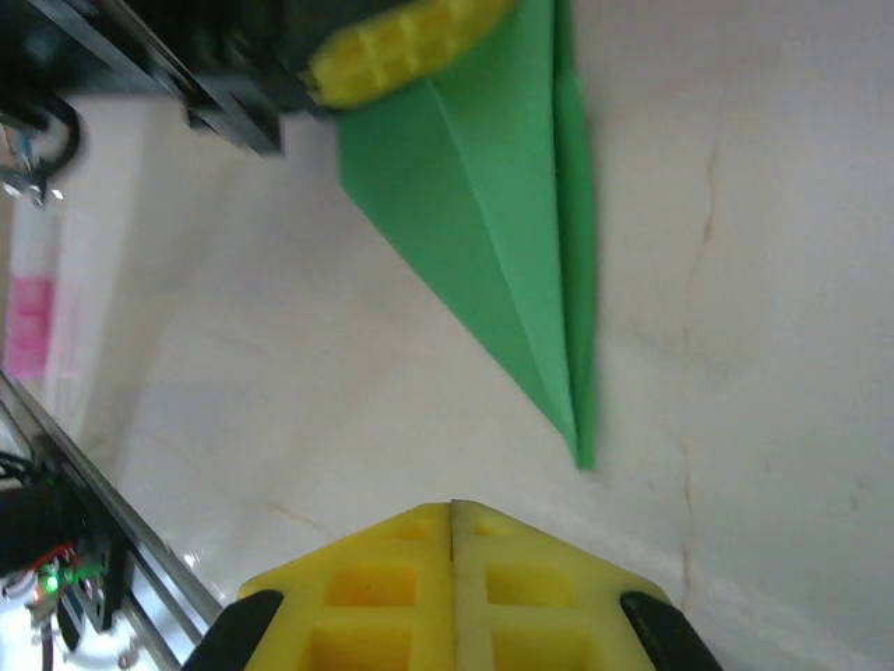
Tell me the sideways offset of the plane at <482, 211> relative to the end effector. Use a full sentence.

Centering the tool tip on the plane at <482, 211> calls for a sideways translation of 9 millimetres to the right.

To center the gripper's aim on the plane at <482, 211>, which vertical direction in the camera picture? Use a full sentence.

Judging by the wrist camera, the tool tip reaches alignment with the plane at <482, 211> by moving up.

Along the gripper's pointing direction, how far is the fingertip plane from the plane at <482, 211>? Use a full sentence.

Along the gripper's pointing direction, the plane at <482, 211> lies ahead of the fingertips by 89 millimetres.

